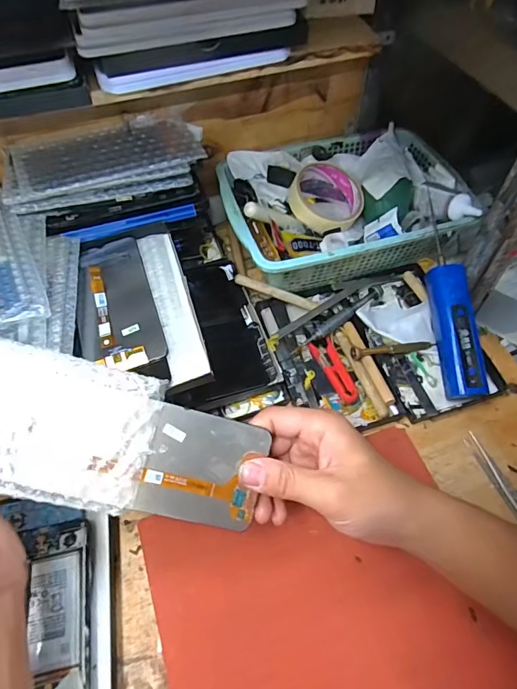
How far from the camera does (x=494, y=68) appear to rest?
38.0 centimetres

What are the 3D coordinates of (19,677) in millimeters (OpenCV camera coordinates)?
(-138, 193, 254)

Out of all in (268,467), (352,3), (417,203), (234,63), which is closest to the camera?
(268,467)

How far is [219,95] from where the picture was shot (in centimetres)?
46.6

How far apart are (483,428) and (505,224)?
0.187 m

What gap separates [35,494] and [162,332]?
0.542 feet

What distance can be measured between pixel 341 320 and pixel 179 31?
29.4 centimetres

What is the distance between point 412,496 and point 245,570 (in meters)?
0.150

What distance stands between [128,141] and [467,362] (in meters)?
0.387

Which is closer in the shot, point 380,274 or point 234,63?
point 234,63

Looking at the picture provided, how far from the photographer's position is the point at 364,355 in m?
0.442

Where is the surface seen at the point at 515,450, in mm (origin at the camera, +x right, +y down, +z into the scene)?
(237, 97, 405)

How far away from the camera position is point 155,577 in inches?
13.83

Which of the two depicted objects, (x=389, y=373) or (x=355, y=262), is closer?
(x=389, y=373)

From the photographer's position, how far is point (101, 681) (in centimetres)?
31.4

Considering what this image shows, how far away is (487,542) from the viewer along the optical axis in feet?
0.963

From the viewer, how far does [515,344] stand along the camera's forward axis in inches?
21.70

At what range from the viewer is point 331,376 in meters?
0.436

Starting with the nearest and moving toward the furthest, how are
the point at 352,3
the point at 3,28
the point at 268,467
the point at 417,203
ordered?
1. the point at 268,467
2. the point at 3,28
3. the point at 352,3
4. the point at 417,203

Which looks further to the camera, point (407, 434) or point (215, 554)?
point (407, 434)

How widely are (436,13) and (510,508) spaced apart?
460mm

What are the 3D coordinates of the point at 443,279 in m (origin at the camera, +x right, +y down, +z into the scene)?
(0.183, -0.065, 0.434)

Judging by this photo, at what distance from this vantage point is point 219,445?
0.988 ft
